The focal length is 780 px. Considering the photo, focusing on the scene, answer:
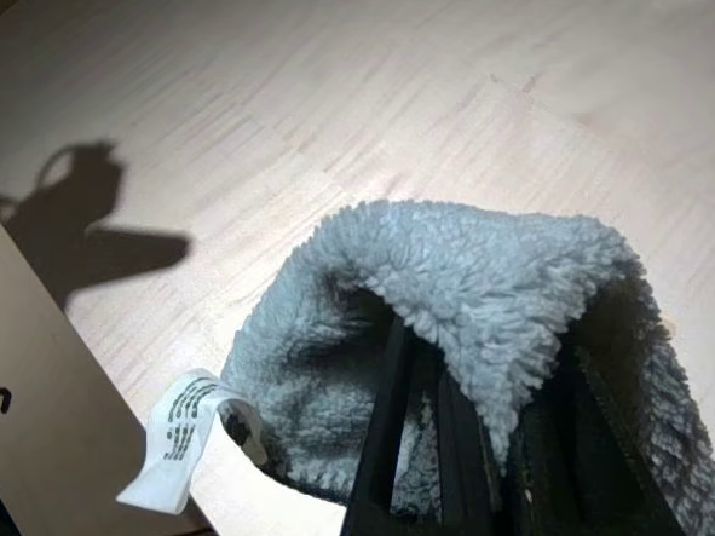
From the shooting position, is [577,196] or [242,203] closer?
[577,196]

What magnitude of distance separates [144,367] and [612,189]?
32.3 centimetres

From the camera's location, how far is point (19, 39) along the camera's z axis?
83.1 cm

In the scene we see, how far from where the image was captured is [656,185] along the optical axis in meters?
0.462

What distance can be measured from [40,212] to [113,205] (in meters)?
0.072

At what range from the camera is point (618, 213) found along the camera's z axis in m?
0.460

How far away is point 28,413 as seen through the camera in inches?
63.85

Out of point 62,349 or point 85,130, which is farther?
point 62,349

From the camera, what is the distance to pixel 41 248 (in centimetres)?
63.2

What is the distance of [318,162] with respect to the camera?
0.575 metres

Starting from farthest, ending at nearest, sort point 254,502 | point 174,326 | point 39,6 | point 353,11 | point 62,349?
point 62,349
point 39,6
point 353,11
point 174,326
point 254,502

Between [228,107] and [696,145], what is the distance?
363 mm

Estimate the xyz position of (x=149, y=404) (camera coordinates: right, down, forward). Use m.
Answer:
(-0.133, 0.088, 0.507)

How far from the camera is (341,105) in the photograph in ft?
1.969

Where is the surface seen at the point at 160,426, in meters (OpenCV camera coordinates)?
(-0.122, 0.099, 0.490)

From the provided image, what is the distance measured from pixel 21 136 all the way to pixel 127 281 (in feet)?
0.782

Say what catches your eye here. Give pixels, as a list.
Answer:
- fluffy grey cloth [455,281]

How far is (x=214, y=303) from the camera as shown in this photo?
0.534 m
